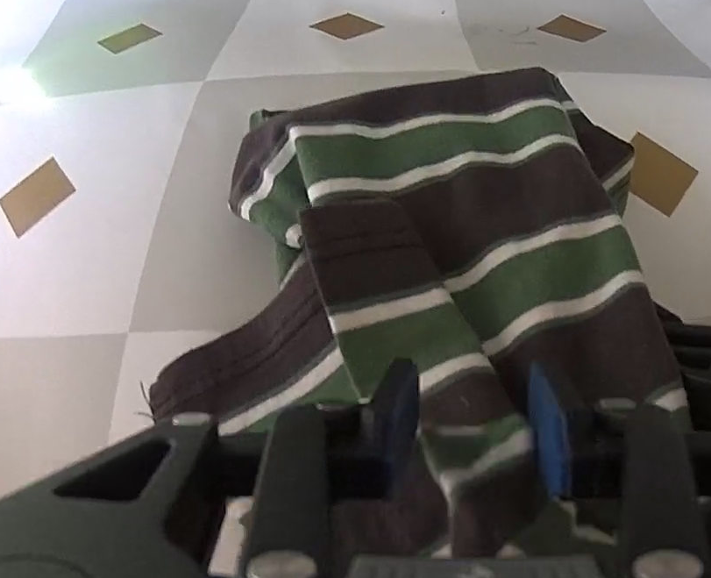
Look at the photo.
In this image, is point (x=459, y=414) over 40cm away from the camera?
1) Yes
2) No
2
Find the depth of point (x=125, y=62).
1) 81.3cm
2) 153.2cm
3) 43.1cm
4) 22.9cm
3
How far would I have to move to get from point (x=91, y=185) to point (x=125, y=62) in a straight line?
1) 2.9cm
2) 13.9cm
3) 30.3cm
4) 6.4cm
2
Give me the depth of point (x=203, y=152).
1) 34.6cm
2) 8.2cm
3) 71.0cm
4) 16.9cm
1
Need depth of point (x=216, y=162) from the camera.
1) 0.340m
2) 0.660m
1
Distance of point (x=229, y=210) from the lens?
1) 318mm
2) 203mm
1
